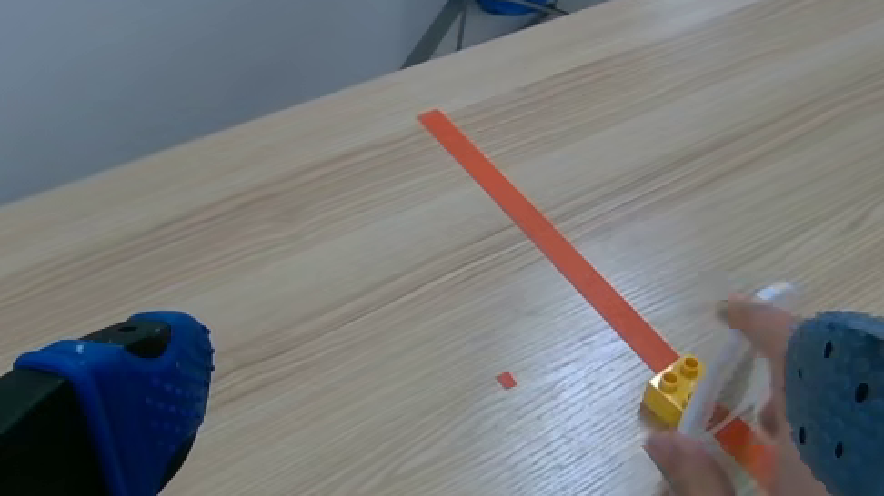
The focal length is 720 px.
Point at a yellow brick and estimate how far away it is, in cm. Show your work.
Pixel: (673, 391)
Edges: (655, 418), (687, 353)
Apparent size = sqrt((687 - 655)^2 + (418 - 353)^2) = 72 px
Real size: about 4.0 cm
Distance from the camera = focal length * real size / apparent size = 720 * 4.0 / 72 = 40.0 cm
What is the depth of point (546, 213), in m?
0.48
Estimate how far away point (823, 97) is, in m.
0.56
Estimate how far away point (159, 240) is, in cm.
46.4
